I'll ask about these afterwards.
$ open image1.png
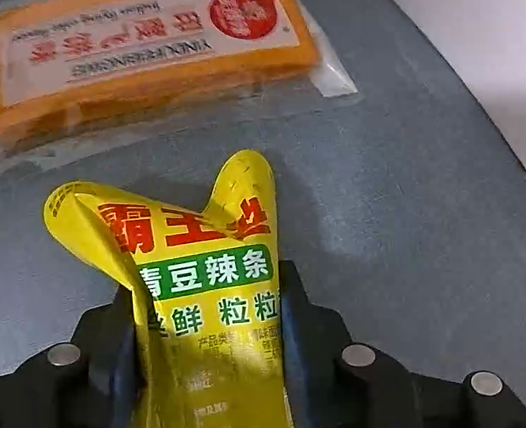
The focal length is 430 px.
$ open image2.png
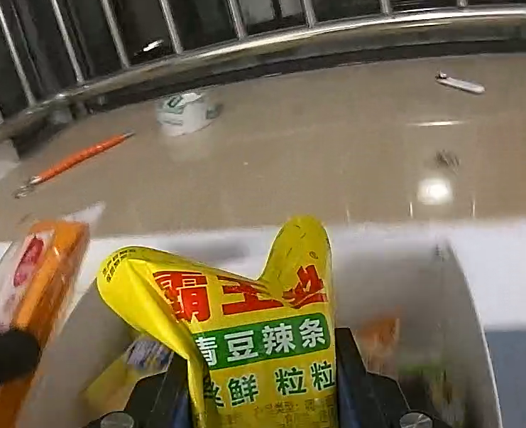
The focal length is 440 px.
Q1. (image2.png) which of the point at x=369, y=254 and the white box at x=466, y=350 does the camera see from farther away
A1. The farther one is the point at x=369, y=254.

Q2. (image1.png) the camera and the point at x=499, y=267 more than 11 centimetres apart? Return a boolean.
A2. true

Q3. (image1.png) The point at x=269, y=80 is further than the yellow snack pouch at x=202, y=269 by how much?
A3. Around 4.6 centimetres deeper.

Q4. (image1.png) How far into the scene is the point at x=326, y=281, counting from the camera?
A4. Approximately 13.4 centimetres.

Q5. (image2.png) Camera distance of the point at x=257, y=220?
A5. 38.0 centimetres, roughly.

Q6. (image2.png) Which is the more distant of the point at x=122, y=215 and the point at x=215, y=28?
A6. The point at x=215, y=28 is deeper.

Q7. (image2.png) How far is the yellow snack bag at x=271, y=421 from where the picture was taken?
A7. I'd estimate 9.7 centimetres.

